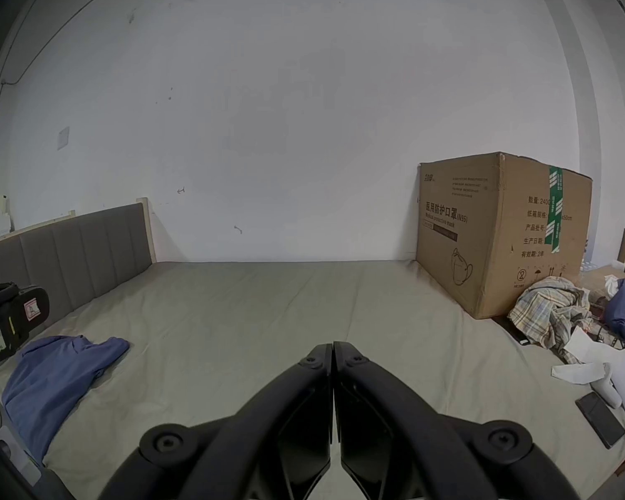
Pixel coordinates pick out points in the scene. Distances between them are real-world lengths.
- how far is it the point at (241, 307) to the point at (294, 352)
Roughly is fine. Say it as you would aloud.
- twenty-eight centimetres
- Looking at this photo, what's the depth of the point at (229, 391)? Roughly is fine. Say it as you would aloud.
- forty centimetres
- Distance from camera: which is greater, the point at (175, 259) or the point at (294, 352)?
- the point at (175, 259)
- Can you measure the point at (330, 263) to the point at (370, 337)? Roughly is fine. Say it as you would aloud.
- sixty centimetres
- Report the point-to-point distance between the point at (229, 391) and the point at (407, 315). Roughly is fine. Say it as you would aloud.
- fifty-two centimetres
